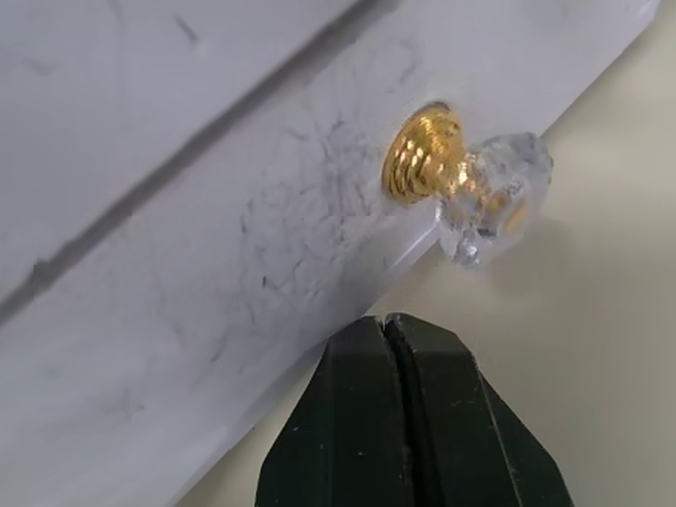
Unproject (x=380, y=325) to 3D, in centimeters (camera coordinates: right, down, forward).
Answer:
(0.6, 1.1, 9.2)

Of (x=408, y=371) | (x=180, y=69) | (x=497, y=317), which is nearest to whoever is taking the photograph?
(x=180, y=69)

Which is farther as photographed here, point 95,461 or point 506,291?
point 506,291

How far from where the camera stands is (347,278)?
0.086m

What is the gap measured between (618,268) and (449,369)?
54mm

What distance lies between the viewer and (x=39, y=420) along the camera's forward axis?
62 mm

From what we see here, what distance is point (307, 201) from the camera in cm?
7.2

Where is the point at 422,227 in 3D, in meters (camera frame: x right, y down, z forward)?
(0.013, -0.004, 0.094)

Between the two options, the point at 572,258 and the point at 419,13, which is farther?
the point at 572,258

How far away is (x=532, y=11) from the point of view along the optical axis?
8.5 centimetres

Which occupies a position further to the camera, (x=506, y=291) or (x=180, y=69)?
(x=506, y=291)

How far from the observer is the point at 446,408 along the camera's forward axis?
0.219 ft

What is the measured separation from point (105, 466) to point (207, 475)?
0.032 meters

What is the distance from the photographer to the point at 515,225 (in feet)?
0.266

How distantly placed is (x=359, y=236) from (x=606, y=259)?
0.056 metres

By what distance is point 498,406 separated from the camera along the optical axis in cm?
7.2

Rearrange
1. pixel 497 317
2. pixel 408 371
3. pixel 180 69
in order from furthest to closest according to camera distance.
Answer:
pixel 497 317, pixel 408 371, pixel 180 69

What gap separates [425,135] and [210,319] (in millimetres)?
36

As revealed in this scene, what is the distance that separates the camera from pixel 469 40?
7.8 cm

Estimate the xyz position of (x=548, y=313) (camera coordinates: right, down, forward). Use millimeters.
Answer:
(37, 11, 107)

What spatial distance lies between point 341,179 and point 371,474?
0.034 metres

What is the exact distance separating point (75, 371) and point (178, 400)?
16mm

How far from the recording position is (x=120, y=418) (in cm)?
7.0
